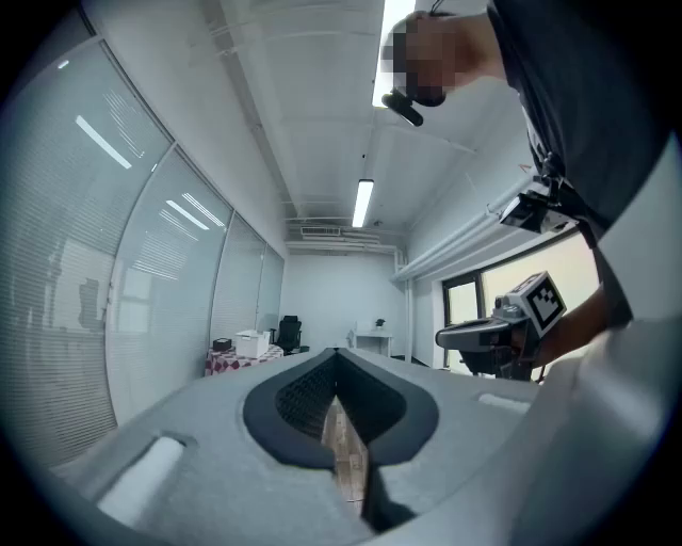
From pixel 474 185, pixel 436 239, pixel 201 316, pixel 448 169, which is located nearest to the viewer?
pixel 201 316

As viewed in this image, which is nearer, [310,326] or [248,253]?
[248,253]

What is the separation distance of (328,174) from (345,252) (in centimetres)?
216.4

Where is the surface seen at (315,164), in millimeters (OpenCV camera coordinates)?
(-401, -1803, 2396)

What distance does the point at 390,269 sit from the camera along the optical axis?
4.28 metres

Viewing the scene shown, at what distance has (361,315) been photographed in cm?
392.6

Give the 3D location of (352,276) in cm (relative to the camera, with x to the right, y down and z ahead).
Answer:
(32.2, 12.3, 418.0)

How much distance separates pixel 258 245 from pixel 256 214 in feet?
1.71

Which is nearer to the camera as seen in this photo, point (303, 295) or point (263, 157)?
point (263, 157)

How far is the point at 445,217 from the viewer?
2439 millimetres

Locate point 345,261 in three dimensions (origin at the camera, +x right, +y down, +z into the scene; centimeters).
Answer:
(15.8, -27.5, 428.6)

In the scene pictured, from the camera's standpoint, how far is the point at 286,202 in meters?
3.12

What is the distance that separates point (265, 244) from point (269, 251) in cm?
19.7

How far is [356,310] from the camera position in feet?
12.96

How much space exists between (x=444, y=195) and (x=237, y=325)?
3.97 meters

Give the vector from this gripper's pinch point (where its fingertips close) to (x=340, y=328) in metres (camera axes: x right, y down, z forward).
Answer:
(0.007, 1.345, 3.706)

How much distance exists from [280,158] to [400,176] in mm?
1991

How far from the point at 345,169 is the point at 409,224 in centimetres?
218.2

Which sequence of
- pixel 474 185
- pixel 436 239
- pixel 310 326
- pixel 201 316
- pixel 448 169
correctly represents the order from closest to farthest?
pixel 201 316 → pixel 474 185 → pixel 448 169 → pixel 436 239 → pixel 310 326

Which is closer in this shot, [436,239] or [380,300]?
[436,239]

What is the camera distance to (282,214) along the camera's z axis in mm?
3568

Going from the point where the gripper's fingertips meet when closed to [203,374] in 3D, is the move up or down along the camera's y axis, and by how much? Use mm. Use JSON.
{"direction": "down", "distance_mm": 1047}

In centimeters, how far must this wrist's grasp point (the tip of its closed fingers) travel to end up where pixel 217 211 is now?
209.3

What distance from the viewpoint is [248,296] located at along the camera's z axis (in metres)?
2.32

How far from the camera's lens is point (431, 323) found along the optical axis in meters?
2.95

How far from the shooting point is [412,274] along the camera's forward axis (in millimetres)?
3352

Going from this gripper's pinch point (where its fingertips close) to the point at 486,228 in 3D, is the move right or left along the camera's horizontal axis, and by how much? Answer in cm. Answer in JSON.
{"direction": "right", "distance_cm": 161.0}
